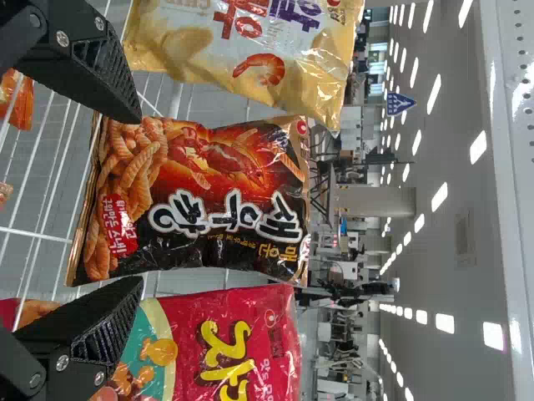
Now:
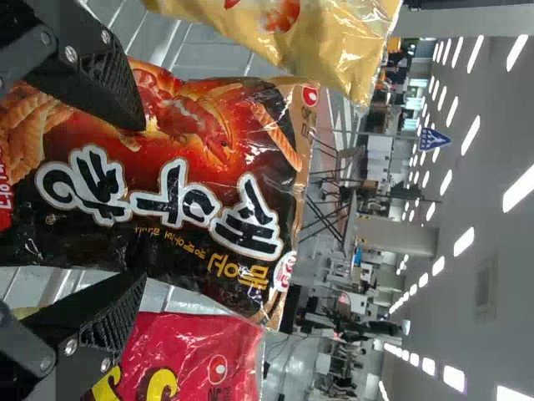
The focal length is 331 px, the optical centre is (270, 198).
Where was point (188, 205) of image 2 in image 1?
[243, 217]
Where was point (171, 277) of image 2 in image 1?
[233, 264]
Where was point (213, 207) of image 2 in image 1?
[257, 215]
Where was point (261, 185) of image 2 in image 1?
[285, 197]
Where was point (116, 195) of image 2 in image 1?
[200, 218]
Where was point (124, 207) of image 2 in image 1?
[205, 224]
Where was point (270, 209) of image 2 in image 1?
[292, 210]
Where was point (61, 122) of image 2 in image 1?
[157, 177]
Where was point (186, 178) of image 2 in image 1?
[240, 200]
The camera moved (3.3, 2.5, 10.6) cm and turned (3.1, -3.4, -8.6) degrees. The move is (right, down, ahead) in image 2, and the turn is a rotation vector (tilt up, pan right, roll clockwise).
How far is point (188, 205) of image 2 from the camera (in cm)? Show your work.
Match in image 1: (243, 217)
Lens distortion: small
Without the rotation = (243, 217) rotated by (-3.1, 3.4, 8.6) degrees = (259, 232)
Parallax in x = 259 − 188 = 71 px
Pixels from centre = 259 − 270 = -11 px
Depth = (focal length × move right − pixels from centre × move ahead) / parallax = (331 × 3.3 − (-11) × 10.6) / 71 = (1092.3 − (-116.6)) / 71 = 1208.9 / 71 = 17.0 cm
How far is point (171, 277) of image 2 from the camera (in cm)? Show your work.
Match in image 1: (233, 264)
Lens distortion: small
Without the rotation = (233, 264) rotated by (-3.1, 3.4, 8.6) degrees = (242, 277)
Parallax in x = 242 − 171 = 71 px
Pixels from centre = 242 − 270 = -28 px
Depth = (focal length × move right − pixels from centre × move ahead) / parallax = (331 × 3.3 − (-28) × 10.6) / 71 = (1092.3 − (-296.8)) / 71 = 1389.1 / 71 = 19.6 cm
